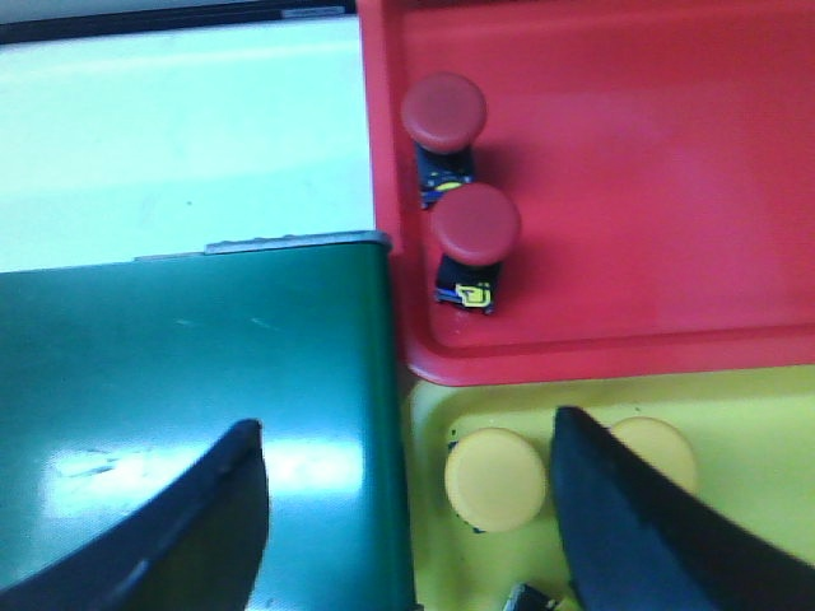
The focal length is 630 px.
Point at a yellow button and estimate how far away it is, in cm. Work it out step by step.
Position in the image: (493, 474)
Edge pixels: (495, 428), (495, 531)
Span in pixels = 531 - 428 = 103 px
Physical span: about 3.7 cm
Depth = focal length * physical span / span in pixels = 630 * 3.7 / 103 = 22.6 cm
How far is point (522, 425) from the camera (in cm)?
31.4
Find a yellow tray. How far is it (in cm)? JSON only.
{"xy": [745, 420], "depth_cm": 31.0}
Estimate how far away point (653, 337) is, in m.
0.312
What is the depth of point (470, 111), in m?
0.280
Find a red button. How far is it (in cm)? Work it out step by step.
Position in the image: (446, 105)
Edge pixels: (419, 144), (468, 79)
Span in pixels = sqrt((468 - 419)^2 + (144 - 79)^2) = 81 px
Physical span: about 3.7 cm
Depth = focal length * physical span / span in pixels = 630 * 3.7 / 81 = 28.8 cm
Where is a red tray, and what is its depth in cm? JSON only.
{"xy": [646, 139], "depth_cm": 35.5}
